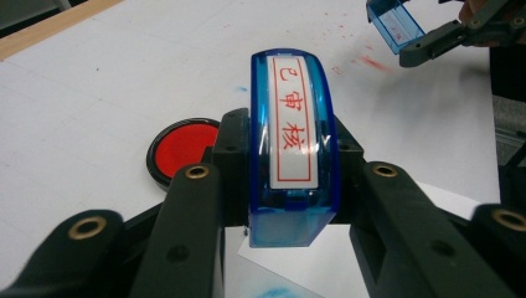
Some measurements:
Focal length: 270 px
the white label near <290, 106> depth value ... 8 centimetres.
